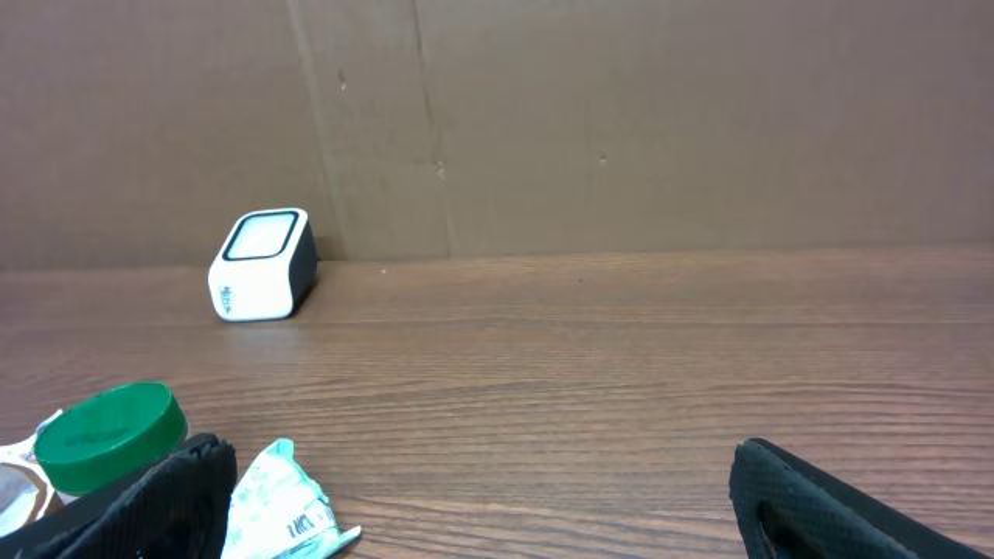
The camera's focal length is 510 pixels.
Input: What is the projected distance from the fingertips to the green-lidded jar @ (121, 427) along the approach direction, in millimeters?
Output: That'd be 142 millimeters.
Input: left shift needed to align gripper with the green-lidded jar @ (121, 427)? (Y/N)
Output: Y
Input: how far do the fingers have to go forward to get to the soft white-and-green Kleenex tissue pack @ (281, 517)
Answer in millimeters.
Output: Approx. 123 millimeters.
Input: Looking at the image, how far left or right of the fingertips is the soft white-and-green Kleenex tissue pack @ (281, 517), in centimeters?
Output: Maybe 11.7 centimeters to the left.
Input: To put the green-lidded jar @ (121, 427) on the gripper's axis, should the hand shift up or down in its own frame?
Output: Move the gripper down.
